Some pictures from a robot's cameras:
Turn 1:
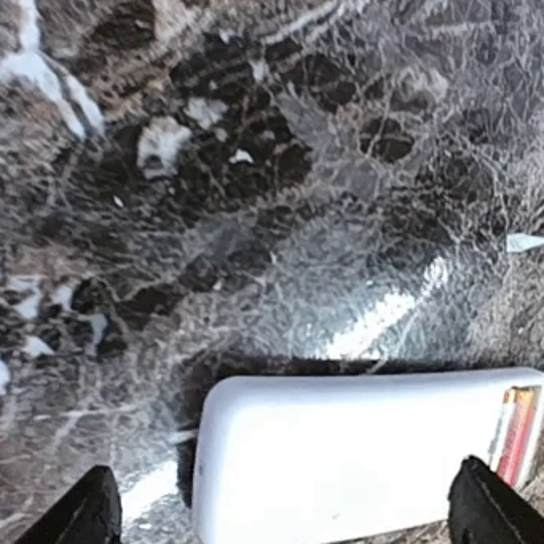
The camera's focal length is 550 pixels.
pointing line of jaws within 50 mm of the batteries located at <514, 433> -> nope
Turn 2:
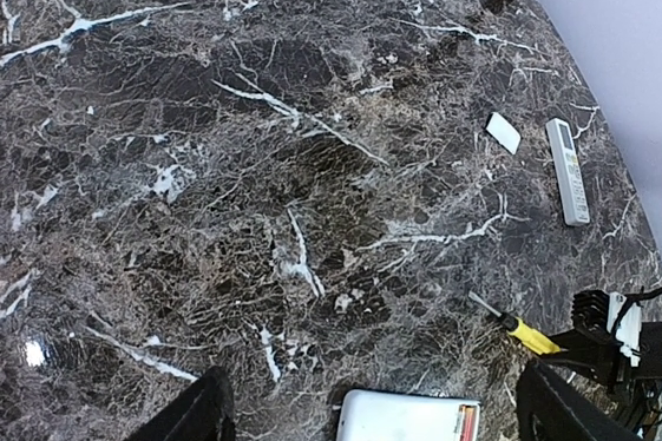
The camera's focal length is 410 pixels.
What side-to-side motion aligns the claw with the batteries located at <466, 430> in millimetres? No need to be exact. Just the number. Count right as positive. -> 83
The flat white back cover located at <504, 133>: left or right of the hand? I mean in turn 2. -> right
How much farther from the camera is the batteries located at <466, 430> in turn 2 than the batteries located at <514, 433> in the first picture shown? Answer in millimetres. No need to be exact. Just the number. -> 115
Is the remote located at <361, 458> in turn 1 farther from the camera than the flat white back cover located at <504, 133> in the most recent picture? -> nope
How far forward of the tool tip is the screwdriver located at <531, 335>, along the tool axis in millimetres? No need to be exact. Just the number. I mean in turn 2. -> 202
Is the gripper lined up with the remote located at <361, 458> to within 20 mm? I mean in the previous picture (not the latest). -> nope
